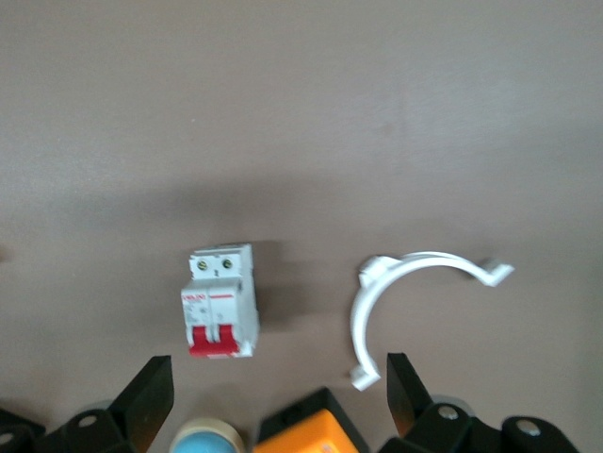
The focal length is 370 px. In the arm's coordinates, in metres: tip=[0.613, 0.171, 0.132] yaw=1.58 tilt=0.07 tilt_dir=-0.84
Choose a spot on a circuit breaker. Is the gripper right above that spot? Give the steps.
Circuit breaker: at (219, 297)
Where the gripper would land: (297, 275)
Gap right in the image ≈ -0.047 m
Gap up in the image ≈ 0.003 m
Image right, in the arm's axes = (cos(yaw), sin(yaw)) = (cos(1.58), sin(1.58)) = (-0.009, 1.000)
Image up, in the arm's axes = (-sin(yaw), cos(yaw)) = (-1.000, -0.009)
Move = gap right × image right + gap up × image up = -0.047 × (-0.009, 1.000) + 0.003 × (-1.000, -0.009) = (-0.003, -0.047) m
Target = tip + move = (0.613, 0.171) + (-0.003, -0.047) = (0.610, 0.124) m
Distance to move = √((-0.003)² + (-0.047)²) = 0.047 m
Lined up (within 0.02 m)? 0.047 ≥ 0.02, so no
